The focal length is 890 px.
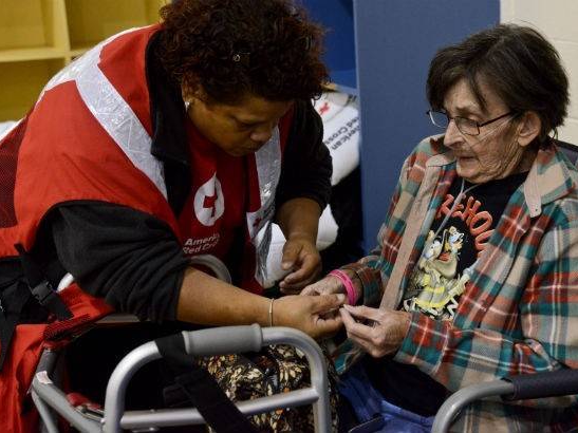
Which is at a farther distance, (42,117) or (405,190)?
(405,190)

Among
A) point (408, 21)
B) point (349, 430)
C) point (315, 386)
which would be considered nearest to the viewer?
point (315, 386)

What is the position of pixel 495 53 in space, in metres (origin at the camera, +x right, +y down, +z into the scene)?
(0.37, -0.29, 1.57)

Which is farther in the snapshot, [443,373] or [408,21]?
[408,21]

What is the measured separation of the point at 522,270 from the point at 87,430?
757 millimetres

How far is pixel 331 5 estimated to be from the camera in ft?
11.1

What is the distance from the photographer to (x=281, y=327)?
1.36 meters

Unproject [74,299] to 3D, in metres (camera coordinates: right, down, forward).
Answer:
(-0.36, 0.14, 1.53)

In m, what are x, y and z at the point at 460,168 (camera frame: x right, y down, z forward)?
(0.33, -0.09, 1.69)

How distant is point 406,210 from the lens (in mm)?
1818

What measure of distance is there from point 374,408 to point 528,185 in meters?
0.52

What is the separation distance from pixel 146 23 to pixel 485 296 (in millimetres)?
2888

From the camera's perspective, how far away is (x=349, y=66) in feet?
11.4

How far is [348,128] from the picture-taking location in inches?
120

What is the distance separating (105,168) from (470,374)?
2.30ft

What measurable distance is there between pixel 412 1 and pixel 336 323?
4.93 ft

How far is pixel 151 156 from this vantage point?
1512mm

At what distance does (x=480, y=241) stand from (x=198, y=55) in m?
0.61

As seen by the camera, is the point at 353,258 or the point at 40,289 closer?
the point at 40,289

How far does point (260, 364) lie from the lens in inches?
60.4

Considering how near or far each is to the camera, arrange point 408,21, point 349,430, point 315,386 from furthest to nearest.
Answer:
point 408,21 → point 349,430 → point 315,386

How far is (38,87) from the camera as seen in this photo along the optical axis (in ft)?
12.9

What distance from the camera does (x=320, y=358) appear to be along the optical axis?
53.9 inches
